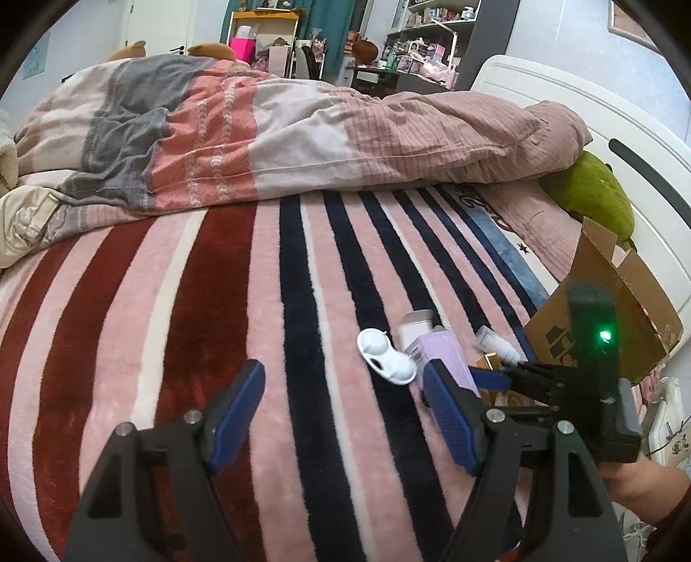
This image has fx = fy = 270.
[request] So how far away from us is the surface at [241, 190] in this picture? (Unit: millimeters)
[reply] Around 342 millimeters.
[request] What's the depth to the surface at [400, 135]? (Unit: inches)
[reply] The depth is 15.1 inches.
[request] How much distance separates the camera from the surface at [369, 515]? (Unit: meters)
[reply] 0.135 meters, roughly.
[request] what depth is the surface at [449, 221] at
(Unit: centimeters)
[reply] About 45.3 centimeters.
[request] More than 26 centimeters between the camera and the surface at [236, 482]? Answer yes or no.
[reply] no
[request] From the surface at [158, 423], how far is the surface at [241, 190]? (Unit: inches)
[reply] Approximately 12.4 inches.
